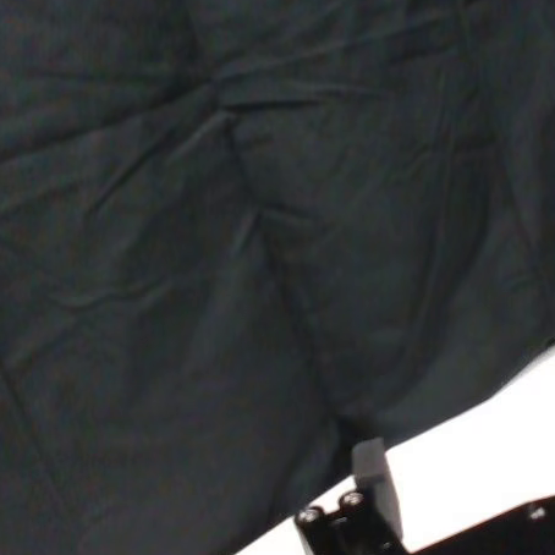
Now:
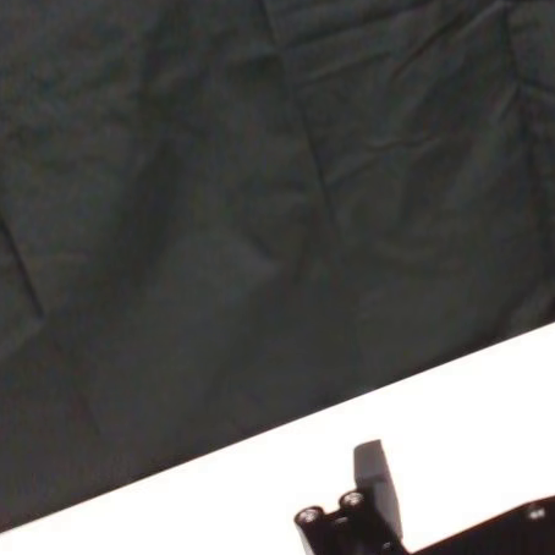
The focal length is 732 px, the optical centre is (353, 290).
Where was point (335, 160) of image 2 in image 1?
[18, 332]
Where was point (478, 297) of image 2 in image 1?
[246, 470]
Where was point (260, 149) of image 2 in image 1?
out of view
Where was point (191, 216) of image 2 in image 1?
out of view
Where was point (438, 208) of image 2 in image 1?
[177, 370]
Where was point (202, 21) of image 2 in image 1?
out of view
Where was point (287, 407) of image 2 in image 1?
out of view
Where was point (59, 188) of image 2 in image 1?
out of view
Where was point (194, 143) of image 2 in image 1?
out of view
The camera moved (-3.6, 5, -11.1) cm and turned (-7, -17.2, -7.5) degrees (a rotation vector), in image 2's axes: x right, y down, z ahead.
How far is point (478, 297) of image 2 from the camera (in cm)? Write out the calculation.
In image 1: (246, 470)
Lens distortion: small
With the camera's turn undone = (246, 470) rotated by (7, 17.2, 7.5) degrees = (451, 376)
Disparity in y = 376 - 297 = 79 px
Pixels from centre = 376 - 290 = 86 px
Depth = (focal length * move down - pixels from centre * move ahead) / disparity = (732 * 5 - 86 * (-11.1)) / 79 = (3660 - (-954.6)) / 79 = 4614.6 / 79 = 58.4 cm
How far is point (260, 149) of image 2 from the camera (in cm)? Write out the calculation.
In image 1: out of view, so can't triangulate
Depth: about 49.8 cm
